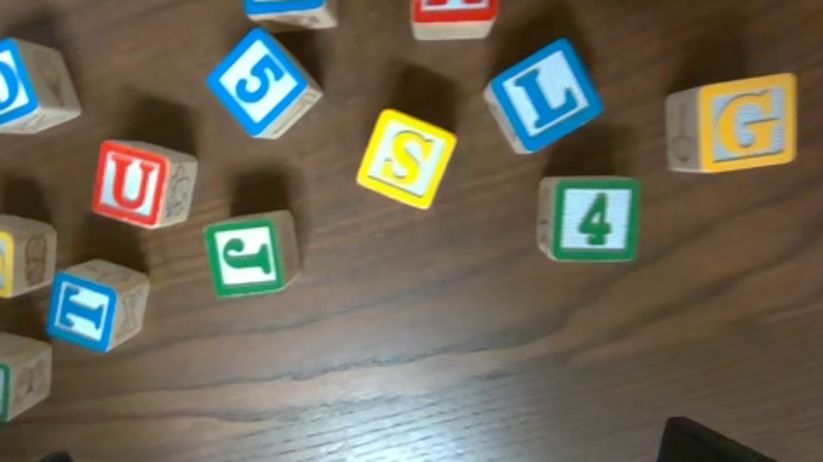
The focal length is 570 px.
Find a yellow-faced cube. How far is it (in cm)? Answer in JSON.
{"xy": [410, 150], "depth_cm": 21.1}
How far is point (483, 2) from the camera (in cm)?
19.6
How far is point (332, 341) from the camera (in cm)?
26.3
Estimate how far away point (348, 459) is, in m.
0.274
